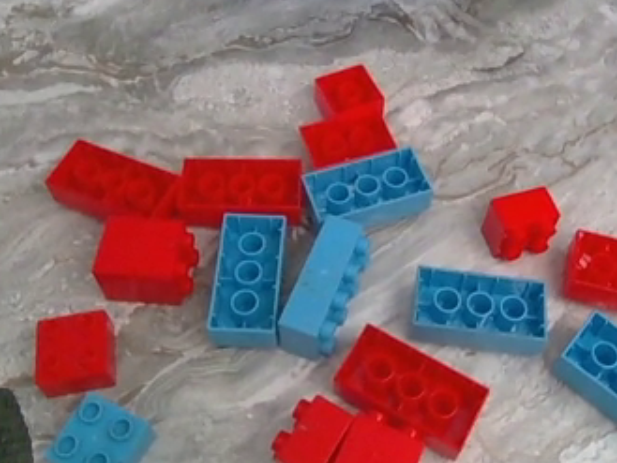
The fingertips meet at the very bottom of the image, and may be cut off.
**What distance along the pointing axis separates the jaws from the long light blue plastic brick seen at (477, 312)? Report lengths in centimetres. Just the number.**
23.0

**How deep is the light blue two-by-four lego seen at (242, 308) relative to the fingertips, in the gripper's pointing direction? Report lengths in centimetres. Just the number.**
22.3

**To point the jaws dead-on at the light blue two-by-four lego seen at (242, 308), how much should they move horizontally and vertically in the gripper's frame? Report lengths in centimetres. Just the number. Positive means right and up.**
-6.4, -14.5

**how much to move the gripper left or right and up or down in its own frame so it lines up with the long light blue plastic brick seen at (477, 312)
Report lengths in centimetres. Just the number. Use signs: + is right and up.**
5.0, -15.2

